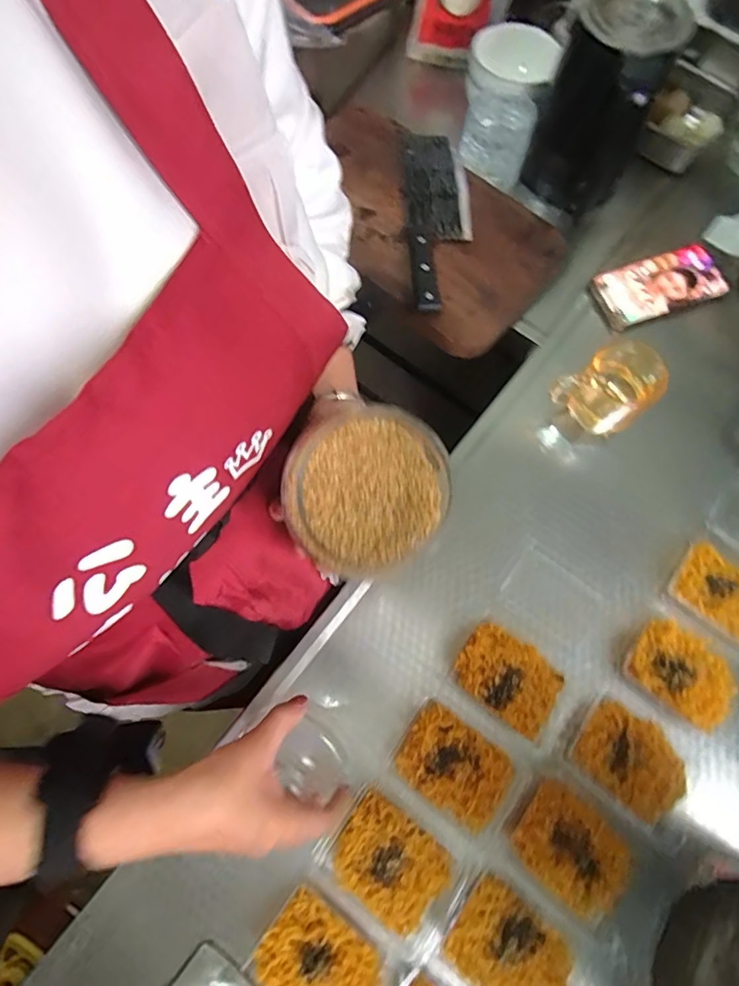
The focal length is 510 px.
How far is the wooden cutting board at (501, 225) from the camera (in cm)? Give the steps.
Edges: (326, 122), (552, 281)
Actual span parallel to the image plane ~ 34.3 cm
Span in pixels = sqrt((552 - 326)**2 + (281 - 122)**2) = 276 px
Distance from the camera = focal length * actual span / span in pixels = 510 * 34.3 / 276 = 63.4 cm
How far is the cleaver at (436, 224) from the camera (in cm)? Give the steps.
Edges: (428, 135), (438, 312)
Actual span parallel to the image plane ~ 21.5 cm
Span in pixels = sqrt((438 - 428)**2 + (312 - 135)**2) = 177 px
Distance from the camera = focal length * actual span / span in pixels = 510 * 21.5 / 177 = 61.9 cm
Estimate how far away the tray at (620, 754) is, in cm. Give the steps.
Edges: (585, 715), (682, 798)
Actual span parallel to the image plane ~ 11.6 cm
Span in pixels = sqrt((682 - 585)**2 + (798 - 715)**2) = 128 px
Distance from the camera = focal length * actual span / span in pixels = 510 * 11.6 / 128 = 46.2 cm
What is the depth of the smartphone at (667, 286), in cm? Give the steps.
Edges: (595, 306), (718, 266)
Actual span parallel to the image plane ~ 16.0 cm
Span in pixels = sqrt((718 - 595)**2 + (306 - 266)**2) = 129 px
Distance from the camera = focal length * actual span / span in pixels = 510 * 16.0 / 129 = 63.3 cm
